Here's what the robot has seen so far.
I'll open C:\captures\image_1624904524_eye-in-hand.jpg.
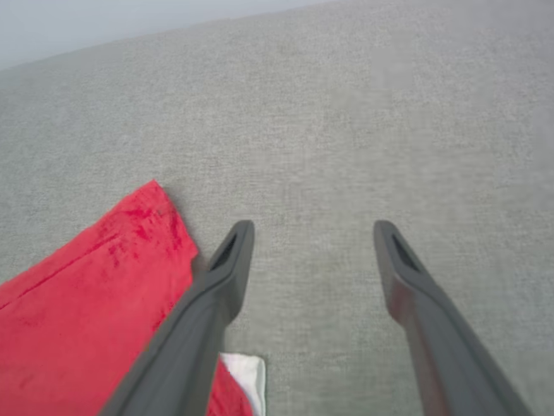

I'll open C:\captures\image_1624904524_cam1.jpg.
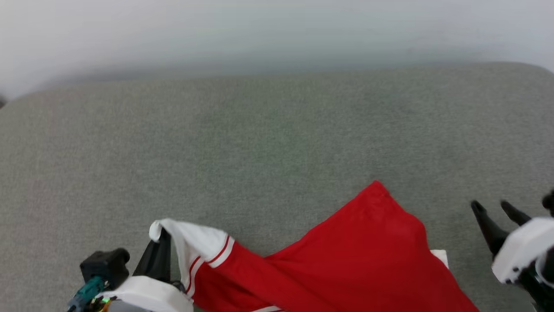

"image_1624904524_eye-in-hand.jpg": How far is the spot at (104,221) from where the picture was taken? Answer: Roughly 235 mm.
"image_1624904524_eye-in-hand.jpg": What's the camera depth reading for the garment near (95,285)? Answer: The garment near (95,285) sits about 214 mm away.
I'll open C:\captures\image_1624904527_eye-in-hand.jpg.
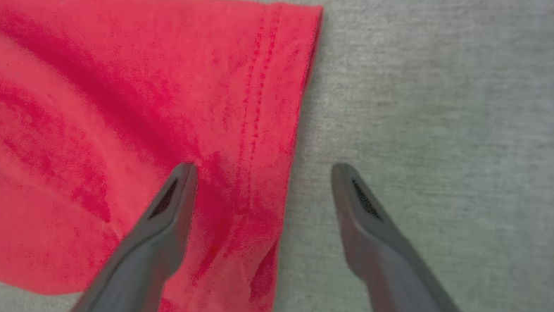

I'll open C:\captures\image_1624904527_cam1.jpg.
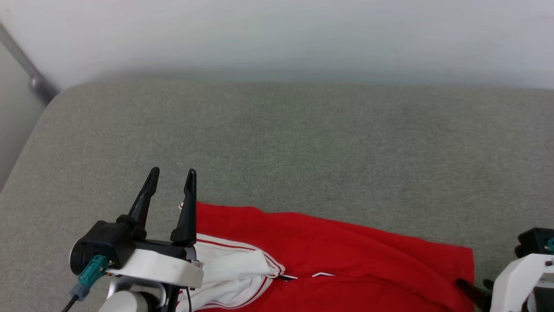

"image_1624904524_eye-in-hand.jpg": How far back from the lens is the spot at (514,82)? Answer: Looks like 218 mm.
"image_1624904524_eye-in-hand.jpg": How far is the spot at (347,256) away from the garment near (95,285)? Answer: About 166 mm, straight-line.
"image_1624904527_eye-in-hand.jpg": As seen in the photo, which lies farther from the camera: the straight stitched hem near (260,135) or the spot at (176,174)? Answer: The straight stitched hem near (260,135), it's more distant.
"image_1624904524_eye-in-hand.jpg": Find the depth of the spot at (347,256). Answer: Depth: 183 mm.
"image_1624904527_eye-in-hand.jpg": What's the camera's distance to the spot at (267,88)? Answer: 121 mm, roughly.
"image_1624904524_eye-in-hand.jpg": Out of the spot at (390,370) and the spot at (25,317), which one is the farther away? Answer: The spot at (25,317) lies farther out.
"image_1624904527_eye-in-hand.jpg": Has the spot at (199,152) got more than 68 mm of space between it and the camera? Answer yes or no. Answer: Yes
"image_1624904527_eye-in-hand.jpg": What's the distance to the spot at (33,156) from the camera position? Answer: It's about 145 mm away.
